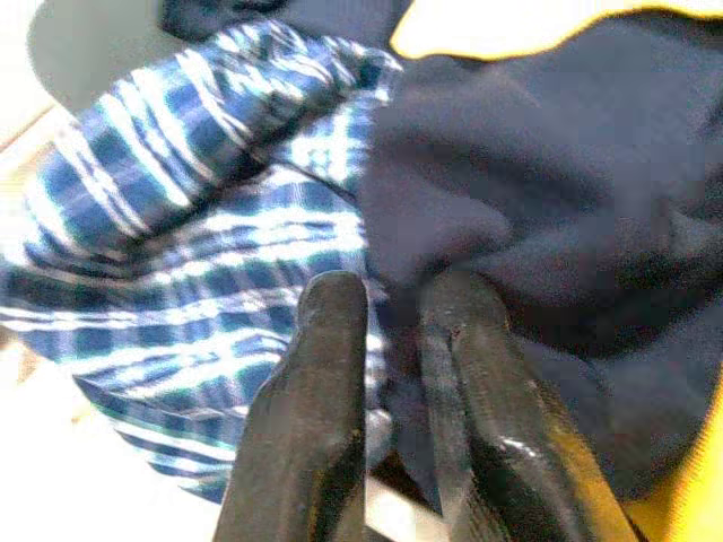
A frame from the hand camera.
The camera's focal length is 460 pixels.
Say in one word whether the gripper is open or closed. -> Open
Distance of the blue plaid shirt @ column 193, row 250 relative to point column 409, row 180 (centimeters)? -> 8.0 centimeters.
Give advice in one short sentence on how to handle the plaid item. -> Pinch a fold of the cloth firmly and lift it slowly so it doesn't snag.
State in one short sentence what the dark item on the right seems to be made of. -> It seems to be made of soft woven or knitted fabric.
